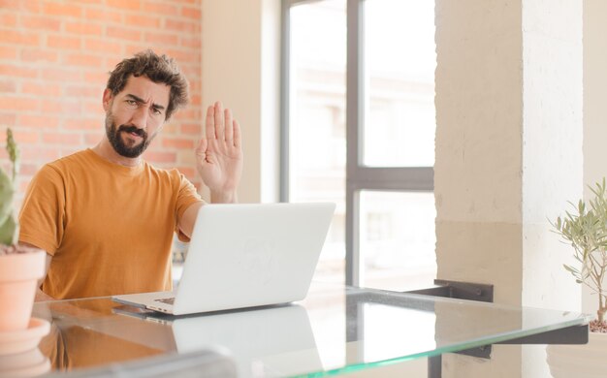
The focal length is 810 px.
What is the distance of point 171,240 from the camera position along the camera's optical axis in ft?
9.38

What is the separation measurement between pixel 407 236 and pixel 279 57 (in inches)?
45.3

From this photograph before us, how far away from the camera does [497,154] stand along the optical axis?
2365mm

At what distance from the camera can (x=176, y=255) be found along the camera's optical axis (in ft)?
13.4

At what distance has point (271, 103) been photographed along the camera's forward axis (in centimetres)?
412

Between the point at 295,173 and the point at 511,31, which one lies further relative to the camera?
the point at 295,173

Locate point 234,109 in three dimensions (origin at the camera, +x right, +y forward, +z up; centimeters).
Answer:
(-36, 423, 42)

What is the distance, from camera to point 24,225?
8.29 feet

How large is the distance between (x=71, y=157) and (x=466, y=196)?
133 centimetres

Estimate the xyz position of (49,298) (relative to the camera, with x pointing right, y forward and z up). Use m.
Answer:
(-0.84, 2.69, -0.36)

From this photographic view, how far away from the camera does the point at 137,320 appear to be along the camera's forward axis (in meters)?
1.61

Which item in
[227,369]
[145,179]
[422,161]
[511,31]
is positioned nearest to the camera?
[227,369]

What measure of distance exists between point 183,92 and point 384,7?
4.11ft

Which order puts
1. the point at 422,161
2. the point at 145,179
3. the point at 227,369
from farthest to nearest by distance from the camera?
the point at 422,161 > the point at 145,179 > the point at 227,369

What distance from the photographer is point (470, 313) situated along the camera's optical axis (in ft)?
5.70

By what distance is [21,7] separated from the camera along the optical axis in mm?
3785

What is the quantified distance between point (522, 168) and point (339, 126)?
1836mm

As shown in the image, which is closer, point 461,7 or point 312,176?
point 461,7

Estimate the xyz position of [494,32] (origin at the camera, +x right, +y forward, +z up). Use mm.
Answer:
(564, 2389, 463)

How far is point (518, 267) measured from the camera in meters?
2.31

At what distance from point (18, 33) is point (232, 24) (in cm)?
107

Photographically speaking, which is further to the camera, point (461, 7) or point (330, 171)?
point (330, 171)

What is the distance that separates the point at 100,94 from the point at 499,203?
2340mm
